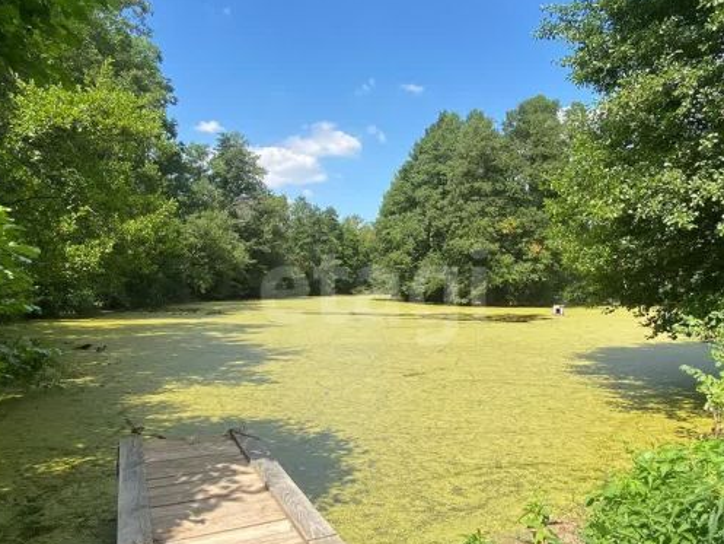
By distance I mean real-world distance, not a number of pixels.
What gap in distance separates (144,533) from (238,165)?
29077 mm

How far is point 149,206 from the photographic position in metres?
11.0

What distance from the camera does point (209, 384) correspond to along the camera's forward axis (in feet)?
21.4

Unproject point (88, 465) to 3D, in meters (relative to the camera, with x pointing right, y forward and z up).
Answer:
(-1.88, 3.78, -1.34)

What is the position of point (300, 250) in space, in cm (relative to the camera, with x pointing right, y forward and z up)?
(-336, 3069, 111)

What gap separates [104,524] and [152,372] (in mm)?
4457

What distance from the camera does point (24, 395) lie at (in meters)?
5.70

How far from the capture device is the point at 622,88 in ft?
16.2

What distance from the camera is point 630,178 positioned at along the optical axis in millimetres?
4828

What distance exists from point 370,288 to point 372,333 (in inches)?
798

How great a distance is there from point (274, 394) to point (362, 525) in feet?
10.5

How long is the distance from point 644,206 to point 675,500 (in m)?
3.16

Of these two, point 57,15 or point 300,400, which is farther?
point 300,400

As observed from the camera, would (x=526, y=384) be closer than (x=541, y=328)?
Yes

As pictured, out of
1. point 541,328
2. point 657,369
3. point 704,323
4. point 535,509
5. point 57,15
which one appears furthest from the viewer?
point 541,328

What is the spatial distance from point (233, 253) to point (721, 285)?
20378 mm

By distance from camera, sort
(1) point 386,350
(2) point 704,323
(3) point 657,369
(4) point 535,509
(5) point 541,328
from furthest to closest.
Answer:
(5) point 541,328 → (1) point 386,350 → (3) point 657,369 → (2) point 704,323 → (4) point 535,509

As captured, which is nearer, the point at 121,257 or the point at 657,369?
the point at 657,369

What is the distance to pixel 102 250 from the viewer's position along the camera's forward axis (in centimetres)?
926

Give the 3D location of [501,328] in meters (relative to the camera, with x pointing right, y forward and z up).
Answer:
(3.22, 12.52, -1.34)

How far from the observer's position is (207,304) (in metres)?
23.0

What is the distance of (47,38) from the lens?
230 centimetres

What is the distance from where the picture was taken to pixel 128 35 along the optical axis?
15733 mm
